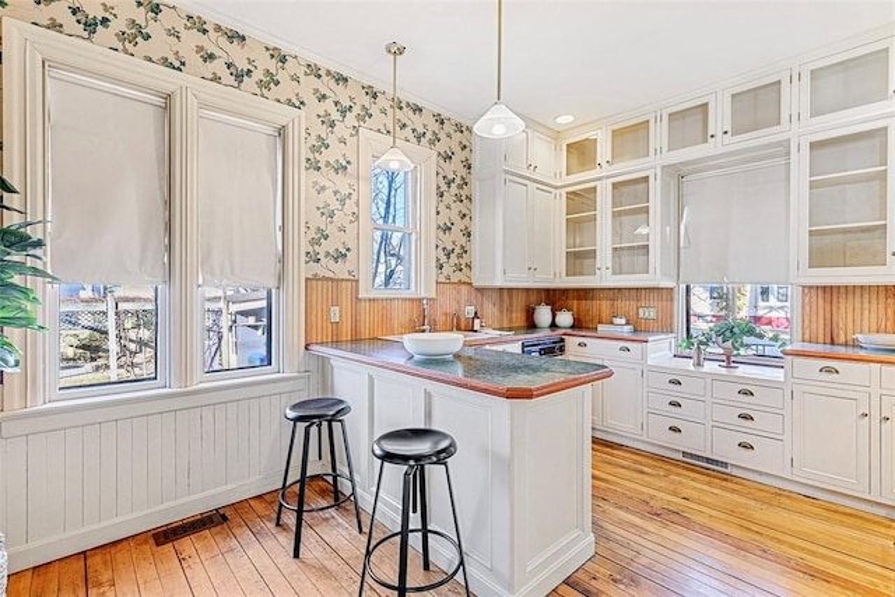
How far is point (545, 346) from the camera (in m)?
3.781
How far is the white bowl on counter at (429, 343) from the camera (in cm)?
234.0
